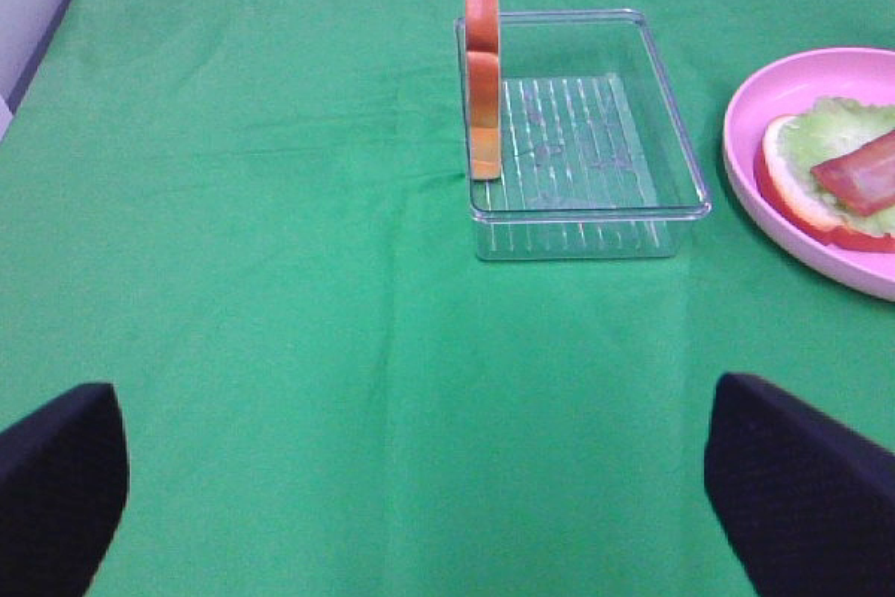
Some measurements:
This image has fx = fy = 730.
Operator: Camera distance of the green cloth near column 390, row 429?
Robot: Approximately 382 millimeters
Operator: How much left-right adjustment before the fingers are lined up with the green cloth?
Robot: Left by 10 millimeters
